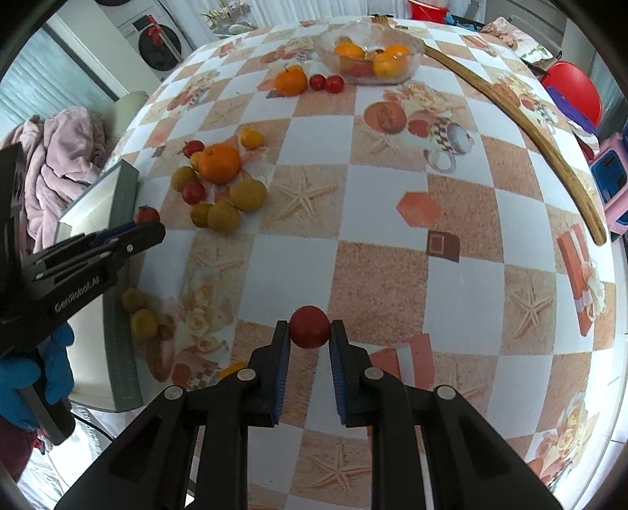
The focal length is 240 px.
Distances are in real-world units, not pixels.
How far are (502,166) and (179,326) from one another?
314 millimetres

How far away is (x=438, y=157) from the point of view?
0.165 meters

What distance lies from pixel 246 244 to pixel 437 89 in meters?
0.265

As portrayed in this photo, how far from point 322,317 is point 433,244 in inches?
3.75

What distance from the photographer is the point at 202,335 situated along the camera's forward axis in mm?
170

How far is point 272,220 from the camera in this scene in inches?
7.16

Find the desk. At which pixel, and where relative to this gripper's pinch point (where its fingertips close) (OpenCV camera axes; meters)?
(385, 267), offset (0.050, -0.037, 0.024)

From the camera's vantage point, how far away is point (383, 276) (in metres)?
0.152

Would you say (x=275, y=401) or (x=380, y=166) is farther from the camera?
(x=380, y=166)

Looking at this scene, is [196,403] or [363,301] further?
[363,301]

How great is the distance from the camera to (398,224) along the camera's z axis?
159 mm

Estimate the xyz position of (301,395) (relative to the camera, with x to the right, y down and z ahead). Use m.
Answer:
(-0.004, 0.084, 0.143)

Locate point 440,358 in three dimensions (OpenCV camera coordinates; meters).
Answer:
(0.085, 0.058, 0.130)

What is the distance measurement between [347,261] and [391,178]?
0.075 metres

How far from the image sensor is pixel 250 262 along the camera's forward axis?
0.176m

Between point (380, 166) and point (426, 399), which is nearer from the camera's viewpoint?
point (426, 399)

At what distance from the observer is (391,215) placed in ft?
0.530

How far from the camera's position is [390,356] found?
13.8 centimetres
